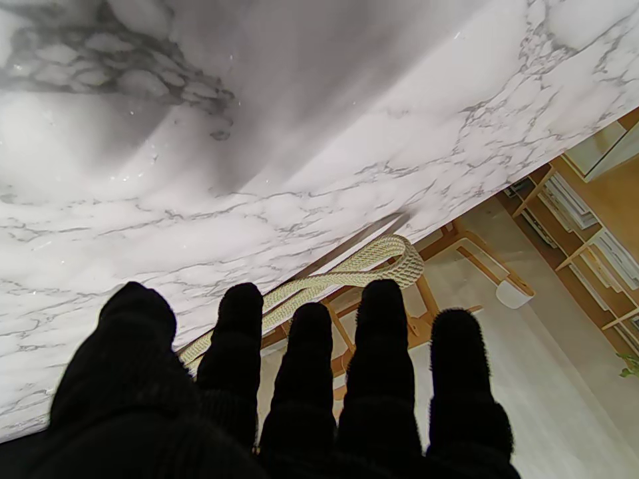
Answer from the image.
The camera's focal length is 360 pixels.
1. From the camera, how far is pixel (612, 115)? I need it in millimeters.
Estimated at 383mm.
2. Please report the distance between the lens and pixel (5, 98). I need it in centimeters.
Pixel (5, 98) sits about 8.7cm away.
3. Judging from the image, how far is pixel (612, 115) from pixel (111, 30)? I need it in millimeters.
My estimate is 458mm.
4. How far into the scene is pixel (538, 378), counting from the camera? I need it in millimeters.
The depth is 591mm.
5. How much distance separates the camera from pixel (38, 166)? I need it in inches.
The depth is 4.3in.
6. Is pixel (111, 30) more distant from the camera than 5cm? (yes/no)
Yes
